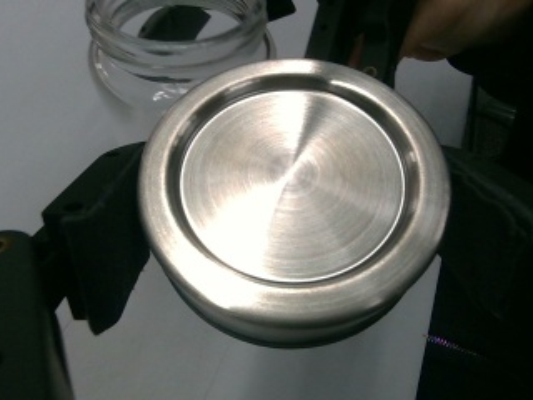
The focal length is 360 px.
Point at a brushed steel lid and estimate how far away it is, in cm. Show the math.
Position in the image: (293, 175)
Edge pixels: (188, 93), (395, 300)
Size in pixels = √((395 − 188)² + (300 − 93)²) = 293 px
True size ≈ 7.1 cm
Depth = focal length × true size ÷ size in pixels = 360 × 7.1 ÷ 293 = 8.7 cm
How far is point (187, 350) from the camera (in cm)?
21.0
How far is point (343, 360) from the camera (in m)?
0.211
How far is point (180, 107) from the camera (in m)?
0.093
